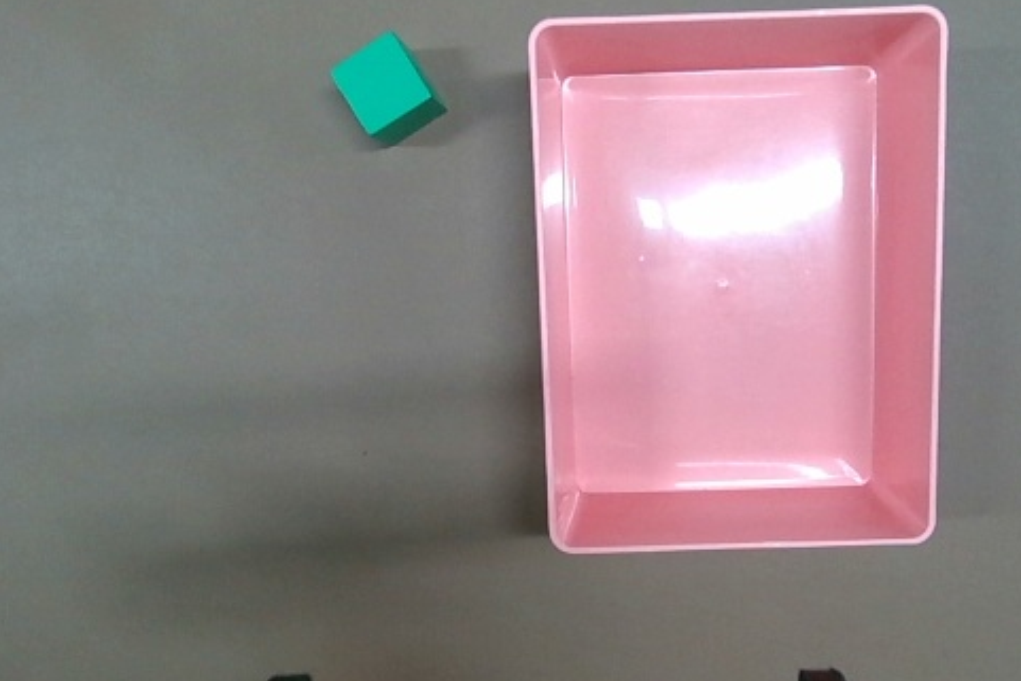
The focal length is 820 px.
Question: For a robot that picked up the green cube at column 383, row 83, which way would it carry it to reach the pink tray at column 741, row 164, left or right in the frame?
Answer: right

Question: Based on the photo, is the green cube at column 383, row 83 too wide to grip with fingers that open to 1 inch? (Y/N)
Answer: Y

